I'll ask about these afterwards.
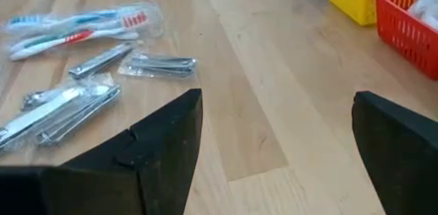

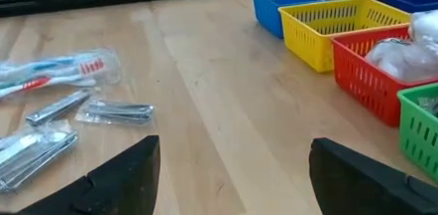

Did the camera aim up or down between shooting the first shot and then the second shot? up
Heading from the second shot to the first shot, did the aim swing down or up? down
